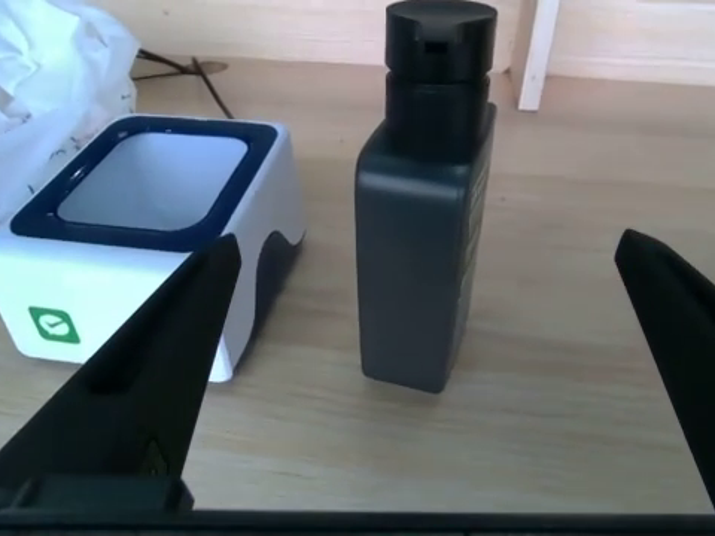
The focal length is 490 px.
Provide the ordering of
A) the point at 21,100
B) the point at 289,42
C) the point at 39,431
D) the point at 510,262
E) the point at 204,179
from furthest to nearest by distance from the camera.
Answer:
the point at 289,42 > the point at 21,100 > the point at 510,262 > the point at 204,179 > the point at 39,431

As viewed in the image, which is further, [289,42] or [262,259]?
[289,42]

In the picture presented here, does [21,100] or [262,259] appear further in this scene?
[21,100]

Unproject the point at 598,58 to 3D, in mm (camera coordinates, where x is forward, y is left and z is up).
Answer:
(476, -242, 211)

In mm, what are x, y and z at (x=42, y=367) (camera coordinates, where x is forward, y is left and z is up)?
(230, 139, -44)

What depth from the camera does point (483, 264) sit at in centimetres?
26.9

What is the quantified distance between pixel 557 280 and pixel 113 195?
218 mm

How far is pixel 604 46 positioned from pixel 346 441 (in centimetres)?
46.9

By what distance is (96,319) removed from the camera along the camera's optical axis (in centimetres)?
20.2

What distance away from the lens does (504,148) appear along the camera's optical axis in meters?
0.376

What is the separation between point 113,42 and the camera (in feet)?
1.277

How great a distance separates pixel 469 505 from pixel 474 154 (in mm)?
120

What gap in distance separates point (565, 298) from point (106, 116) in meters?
0.323

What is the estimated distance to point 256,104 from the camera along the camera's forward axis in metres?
0.457

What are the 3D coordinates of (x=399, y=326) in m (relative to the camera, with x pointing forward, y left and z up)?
(0.179, -0.016, -0.022)

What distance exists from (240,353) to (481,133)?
0.433 feet

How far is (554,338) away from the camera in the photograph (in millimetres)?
225

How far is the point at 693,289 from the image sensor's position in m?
0.093

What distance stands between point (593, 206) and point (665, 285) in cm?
23.5

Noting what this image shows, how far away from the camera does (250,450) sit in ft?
0.628

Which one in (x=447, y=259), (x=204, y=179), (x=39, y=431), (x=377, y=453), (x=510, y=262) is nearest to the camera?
(x=39, y=431)

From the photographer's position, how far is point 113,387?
0.272 feet

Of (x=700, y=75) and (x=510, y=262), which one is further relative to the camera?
(x=700, y=75)
